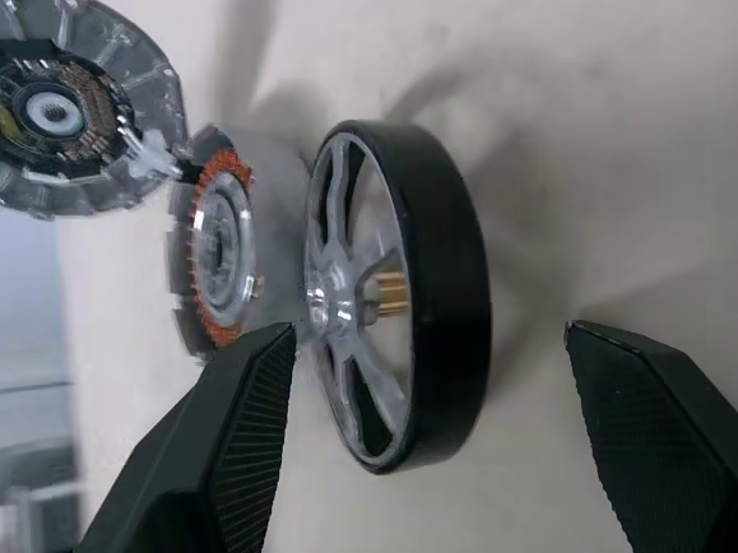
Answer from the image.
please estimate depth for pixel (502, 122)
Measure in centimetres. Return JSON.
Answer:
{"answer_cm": 11.4}
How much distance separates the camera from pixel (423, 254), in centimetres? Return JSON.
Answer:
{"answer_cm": 8.6}
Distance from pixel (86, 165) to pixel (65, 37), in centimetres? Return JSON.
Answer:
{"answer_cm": 4.8}
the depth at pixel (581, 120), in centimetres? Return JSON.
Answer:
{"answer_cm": 10.0}
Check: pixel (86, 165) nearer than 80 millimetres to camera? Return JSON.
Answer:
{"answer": false}
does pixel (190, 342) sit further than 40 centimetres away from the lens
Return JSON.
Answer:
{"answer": false}
